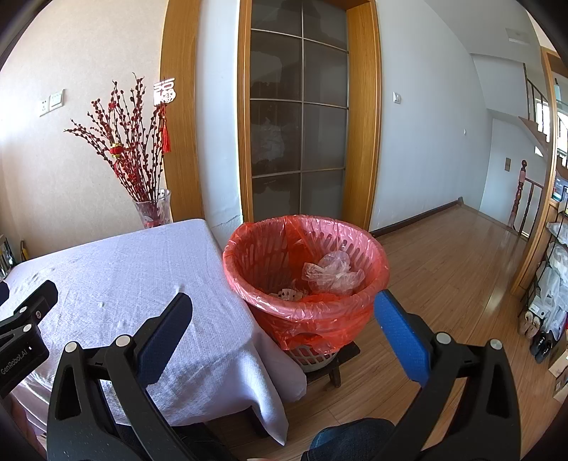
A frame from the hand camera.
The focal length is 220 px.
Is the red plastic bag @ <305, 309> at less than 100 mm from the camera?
no
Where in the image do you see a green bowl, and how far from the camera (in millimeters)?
The camera can't see the green bowl from here.
